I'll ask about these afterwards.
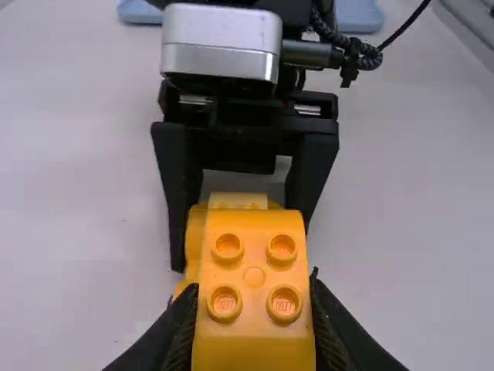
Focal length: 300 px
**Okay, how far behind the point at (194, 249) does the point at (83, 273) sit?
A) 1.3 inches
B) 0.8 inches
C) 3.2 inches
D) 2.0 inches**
A)

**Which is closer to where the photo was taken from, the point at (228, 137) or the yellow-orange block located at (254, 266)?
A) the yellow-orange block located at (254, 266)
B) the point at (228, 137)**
A)

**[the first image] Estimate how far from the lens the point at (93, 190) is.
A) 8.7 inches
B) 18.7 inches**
A)

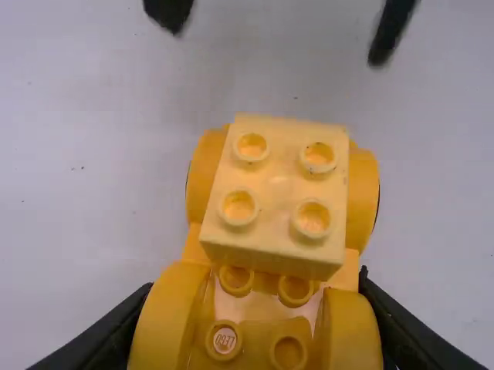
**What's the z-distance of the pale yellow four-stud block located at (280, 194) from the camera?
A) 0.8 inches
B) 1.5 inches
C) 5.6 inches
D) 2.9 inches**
D)

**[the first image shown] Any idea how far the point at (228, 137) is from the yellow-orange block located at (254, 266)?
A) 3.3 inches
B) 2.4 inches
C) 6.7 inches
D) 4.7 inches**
A)

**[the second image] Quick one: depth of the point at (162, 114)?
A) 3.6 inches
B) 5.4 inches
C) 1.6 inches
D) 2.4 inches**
B)

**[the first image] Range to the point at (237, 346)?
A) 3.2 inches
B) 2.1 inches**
A)

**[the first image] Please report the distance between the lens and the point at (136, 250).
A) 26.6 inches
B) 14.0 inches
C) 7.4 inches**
C)

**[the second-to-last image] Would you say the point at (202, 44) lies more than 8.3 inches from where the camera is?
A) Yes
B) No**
B)

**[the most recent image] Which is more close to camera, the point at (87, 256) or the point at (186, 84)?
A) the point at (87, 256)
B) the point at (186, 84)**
A)

